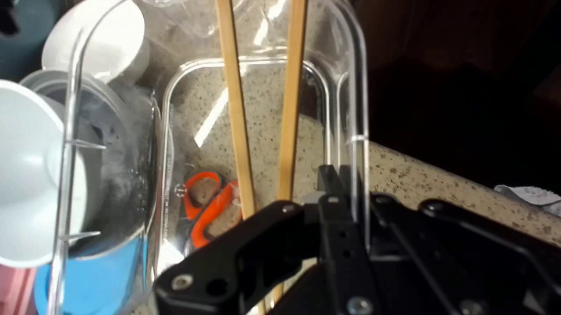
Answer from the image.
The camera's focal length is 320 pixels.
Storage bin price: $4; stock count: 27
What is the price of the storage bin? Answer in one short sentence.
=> The storage bin costs $4.
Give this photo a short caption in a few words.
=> Gripper over a clear plastic container
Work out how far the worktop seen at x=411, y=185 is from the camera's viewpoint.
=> 28.4 cm.
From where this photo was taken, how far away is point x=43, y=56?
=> 35.4 cm.
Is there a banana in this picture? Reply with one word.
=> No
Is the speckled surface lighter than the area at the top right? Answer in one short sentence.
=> Yes, the speckled surface is lighter than the dark area at the top right.
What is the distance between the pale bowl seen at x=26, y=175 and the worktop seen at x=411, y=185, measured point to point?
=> 35.5 cm.
